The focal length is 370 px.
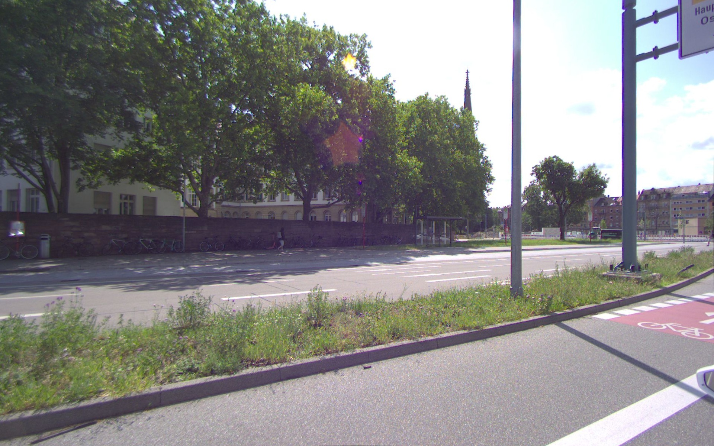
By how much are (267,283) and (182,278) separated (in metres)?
3.43

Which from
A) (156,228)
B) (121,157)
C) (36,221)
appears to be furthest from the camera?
(121,157)

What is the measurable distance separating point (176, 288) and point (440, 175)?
109 feet

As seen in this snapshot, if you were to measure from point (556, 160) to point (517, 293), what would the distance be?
46041 mm

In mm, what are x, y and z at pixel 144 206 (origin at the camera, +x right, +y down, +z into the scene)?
(-18629, -1599, 31662)

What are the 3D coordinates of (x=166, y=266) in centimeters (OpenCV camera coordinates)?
(-867, 177, 1645)

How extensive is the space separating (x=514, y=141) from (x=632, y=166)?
5.30 metres

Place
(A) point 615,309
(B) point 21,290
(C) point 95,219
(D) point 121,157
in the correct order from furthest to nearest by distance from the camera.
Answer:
(D) point 121,157 → (C) point 95,219 → (B) point 21,290 → (A) point 615,309

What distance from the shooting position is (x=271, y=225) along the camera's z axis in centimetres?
2823

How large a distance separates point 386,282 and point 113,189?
27.6 meters

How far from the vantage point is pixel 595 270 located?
10068 mm

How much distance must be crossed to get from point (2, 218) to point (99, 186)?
35.2 ft

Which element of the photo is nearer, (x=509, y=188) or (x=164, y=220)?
(x=509, y=188)

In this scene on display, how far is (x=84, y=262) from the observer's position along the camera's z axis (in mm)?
16062

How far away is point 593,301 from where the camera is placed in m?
6.76

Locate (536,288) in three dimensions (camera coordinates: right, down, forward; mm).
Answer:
(3498, 1200, 7227)

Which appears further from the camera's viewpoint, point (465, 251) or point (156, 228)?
point (465, 251)

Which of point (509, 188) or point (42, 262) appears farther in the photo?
point (42, 262)

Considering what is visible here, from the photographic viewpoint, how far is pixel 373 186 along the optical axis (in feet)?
101

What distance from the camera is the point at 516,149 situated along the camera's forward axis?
7.24 m

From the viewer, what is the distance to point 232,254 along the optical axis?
20.6 m

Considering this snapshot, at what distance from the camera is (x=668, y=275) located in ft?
33.6

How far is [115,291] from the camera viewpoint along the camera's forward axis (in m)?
9.52
